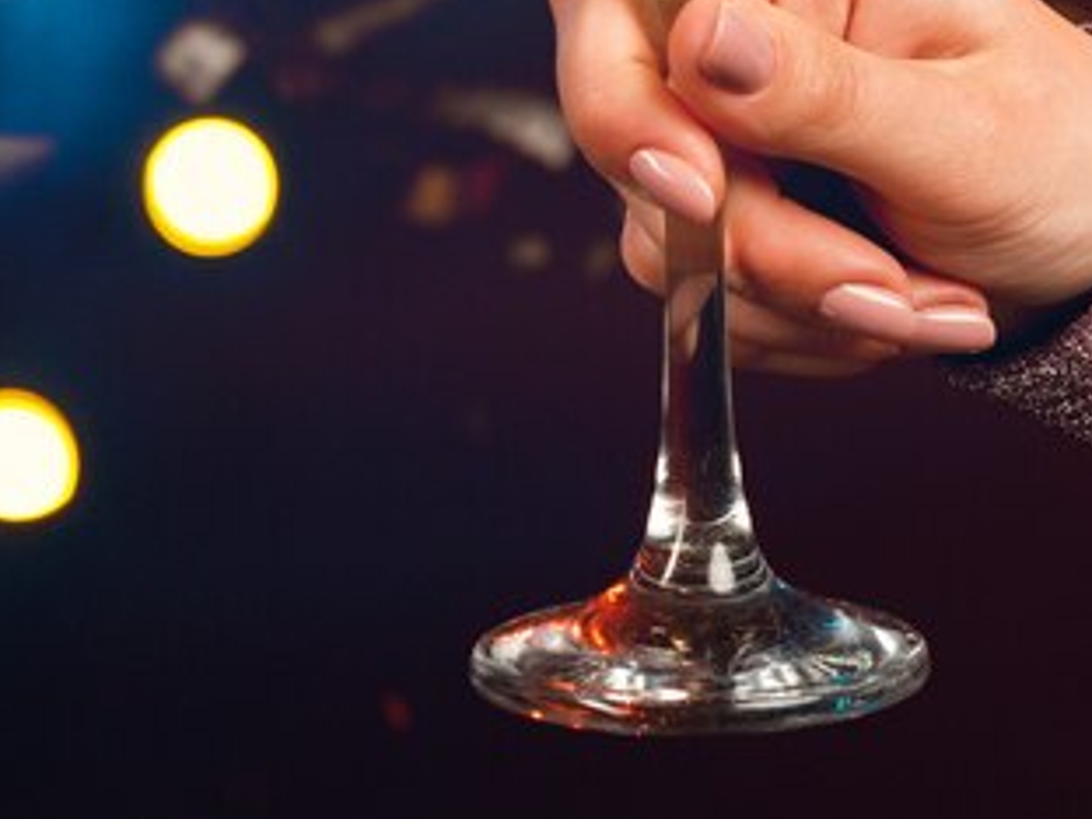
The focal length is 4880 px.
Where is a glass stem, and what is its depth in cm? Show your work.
Pixel: (698, 432)
Opposite edges: (670, 5), (705, 593)
Span in pixels = √((705 − 670)² + (593 − 5)²) = 589 px
Actual span ≈ 8.3 cm
Depth = focal length × actual span / span in pixels = 4880 × 8.3 / 589 = 68.8 cm
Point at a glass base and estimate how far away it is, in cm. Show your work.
Pixel: (698, 663)
Opposite edges: (470, 666), (929, 659)
Span in pixels = √((929 − 470)² + (666 − 659)²) = 459 px
Actual span ≈ 6.3 cm
Depth = focal length × actual span / span in pixels = 4880 × 6.3 / 459 = 67.0 cm
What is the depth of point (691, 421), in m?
0.69
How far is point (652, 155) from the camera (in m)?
0.70
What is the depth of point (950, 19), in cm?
79.5
